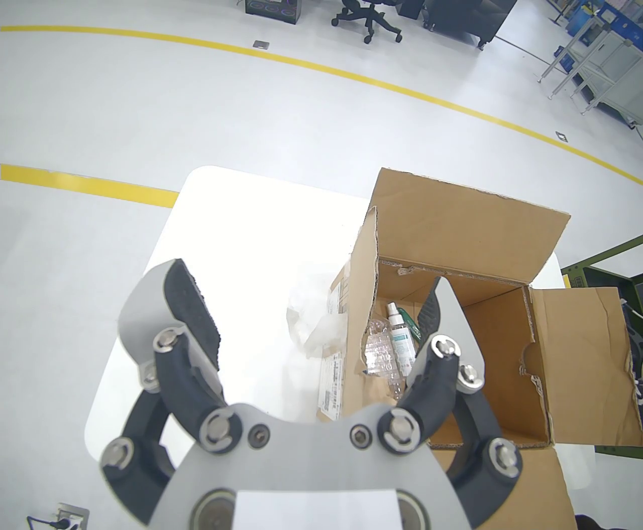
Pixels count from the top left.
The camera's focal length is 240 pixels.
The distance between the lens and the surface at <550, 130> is 2.1 m.
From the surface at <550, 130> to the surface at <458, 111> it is 1.1 m.
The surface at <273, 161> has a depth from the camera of 1.4 m.
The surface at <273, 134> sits 1.5 m from the camera.
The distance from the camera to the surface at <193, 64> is 1.6 m.
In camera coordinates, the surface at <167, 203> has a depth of 1.2 m.
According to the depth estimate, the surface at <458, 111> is 1.9 m from the camera.
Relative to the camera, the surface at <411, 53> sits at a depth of 2.1 m.
